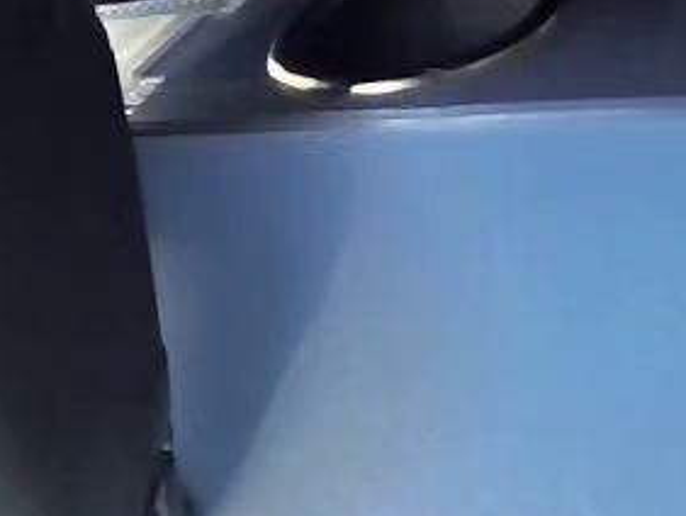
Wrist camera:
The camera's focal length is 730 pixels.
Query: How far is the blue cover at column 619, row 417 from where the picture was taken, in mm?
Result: 67
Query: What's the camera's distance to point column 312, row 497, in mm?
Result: 81
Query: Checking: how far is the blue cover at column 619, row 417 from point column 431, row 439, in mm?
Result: 17
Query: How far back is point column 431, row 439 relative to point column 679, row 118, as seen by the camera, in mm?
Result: 20
